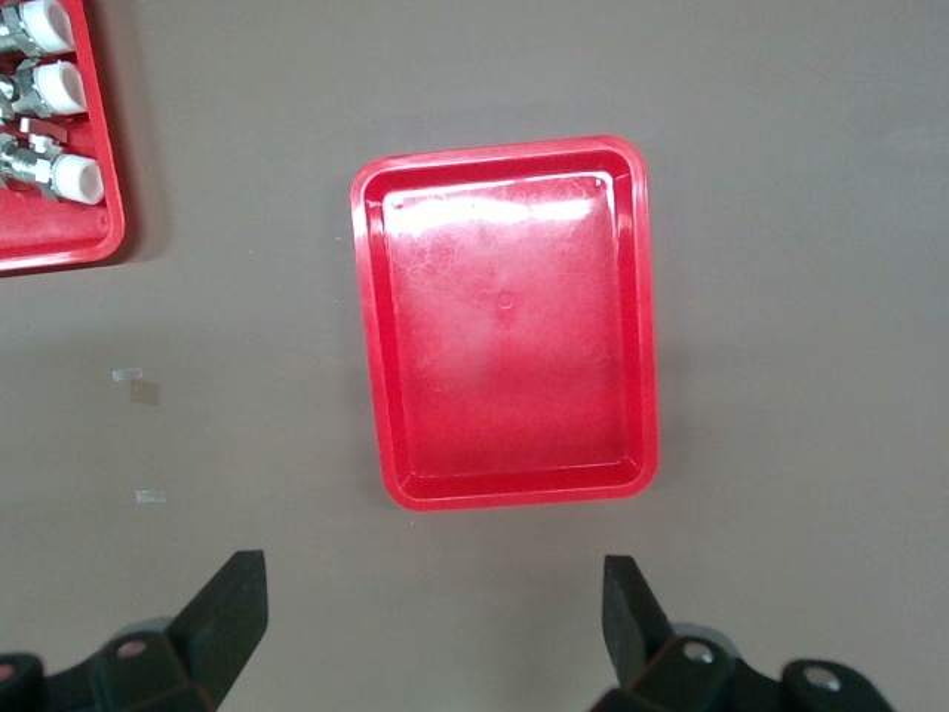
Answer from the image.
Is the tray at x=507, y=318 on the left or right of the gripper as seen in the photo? right
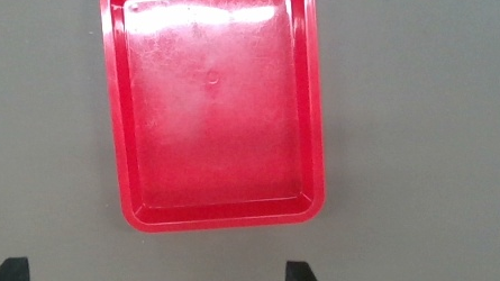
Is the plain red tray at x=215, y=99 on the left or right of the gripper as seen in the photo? right
